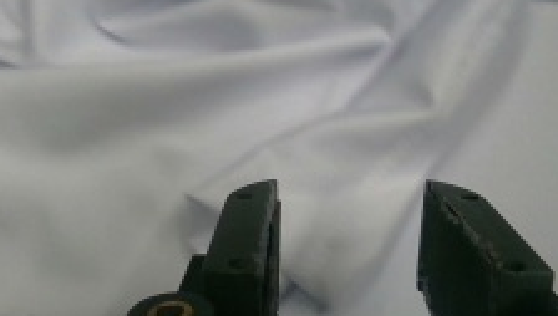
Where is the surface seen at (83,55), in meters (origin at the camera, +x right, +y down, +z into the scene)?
(-0.062, -0.032, 0.176)

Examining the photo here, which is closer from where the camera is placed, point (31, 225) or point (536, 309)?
point (536, 309)

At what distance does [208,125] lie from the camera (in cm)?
16.8

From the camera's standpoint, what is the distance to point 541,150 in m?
0.17

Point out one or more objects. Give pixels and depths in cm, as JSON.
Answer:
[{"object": "shorts", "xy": [100, 143], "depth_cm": 16.3}]

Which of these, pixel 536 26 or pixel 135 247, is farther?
pixel 536 26

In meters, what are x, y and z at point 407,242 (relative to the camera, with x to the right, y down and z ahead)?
(0.037, 0.025, 0.154)

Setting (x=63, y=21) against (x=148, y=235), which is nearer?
(x=148, y=235)

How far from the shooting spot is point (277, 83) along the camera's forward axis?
17.7 cm

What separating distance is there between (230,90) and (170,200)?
1.63 inches

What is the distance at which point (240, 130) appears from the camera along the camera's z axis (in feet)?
0.55

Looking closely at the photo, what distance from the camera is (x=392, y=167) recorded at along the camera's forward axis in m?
0.17

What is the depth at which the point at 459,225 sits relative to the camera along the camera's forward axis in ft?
0.26

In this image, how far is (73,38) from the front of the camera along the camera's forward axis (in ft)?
0.59

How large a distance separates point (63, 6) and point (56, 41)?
0.047 feet

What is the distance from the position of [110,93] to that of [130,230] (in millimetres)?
46

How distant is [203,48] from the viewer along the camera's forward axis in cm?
18.1
